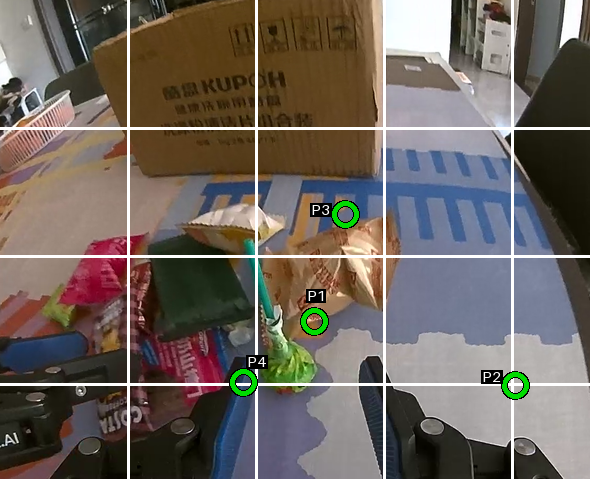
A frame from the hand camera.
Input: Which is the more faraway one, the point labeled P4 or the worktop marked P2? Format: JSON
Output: {"estimate": "worktop marked P2"}
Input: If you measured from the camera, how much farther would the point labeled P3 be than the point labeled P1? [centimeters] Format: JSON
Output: {"estimate_cm": 5.4}
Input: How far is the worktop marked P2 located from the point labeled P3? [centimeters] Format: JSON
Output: {"estimate_cm": 15.6}
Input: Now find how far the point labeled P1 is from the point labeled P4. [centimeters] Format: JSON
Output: {"estimate_cm": 7.9}
